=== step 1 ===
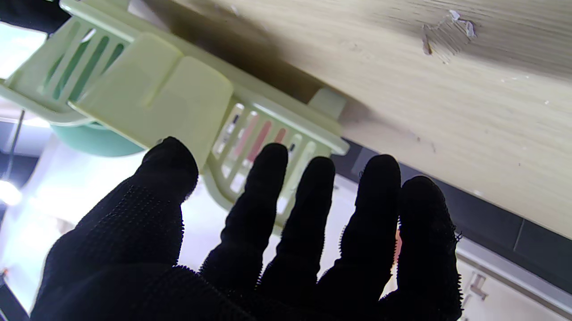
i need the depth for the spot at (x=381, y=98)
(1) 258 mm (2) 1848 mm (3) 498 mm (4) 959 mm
(1) 258 mm
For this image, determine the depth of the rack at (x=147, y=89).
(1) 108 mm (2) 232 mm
(2) 232 mm
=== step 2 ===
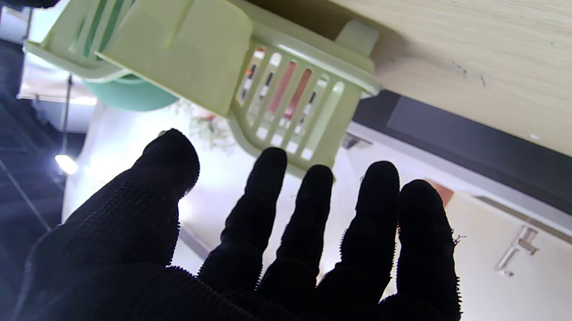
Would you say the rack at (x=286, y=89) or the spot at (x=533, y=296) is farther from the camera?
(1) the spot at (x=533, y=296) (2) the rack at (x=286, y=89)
(1) the spot at (x=533, y=296)
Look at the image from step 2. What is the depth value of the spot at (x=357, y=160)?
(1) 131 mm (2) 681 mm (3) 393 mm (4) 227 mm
(2) 681 mm
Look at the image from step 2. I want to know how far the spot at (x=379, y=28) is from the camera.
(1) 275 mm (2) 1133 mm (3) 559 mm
(1) 275 mm
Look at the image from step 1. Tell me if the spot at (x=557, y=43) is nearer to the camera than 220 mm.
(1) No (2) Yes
(2) Yes
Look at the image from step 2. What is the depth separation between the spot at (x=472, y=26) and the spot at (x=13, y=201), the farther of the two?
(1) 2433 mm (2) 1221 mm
(1) 2433 mm
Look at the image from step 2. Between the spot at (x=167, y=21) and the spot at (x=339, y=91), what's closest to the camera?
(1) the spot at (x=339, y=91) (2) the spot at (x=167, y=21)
(2) the spot at (x=167, y=21)
